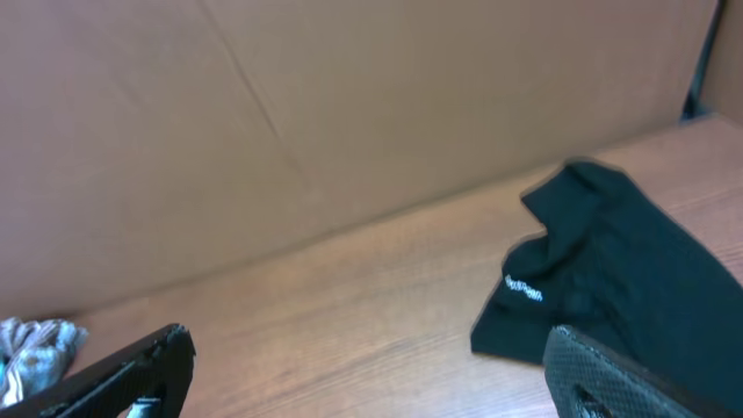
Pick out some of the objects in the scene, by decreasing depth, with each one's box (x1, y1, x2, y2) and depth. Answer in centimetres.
1. blue and white cloth: [0, 318, 87, 408], 64.6 cm
2. dark green cloth: [471, 160, 743, 412], 47.6 cm

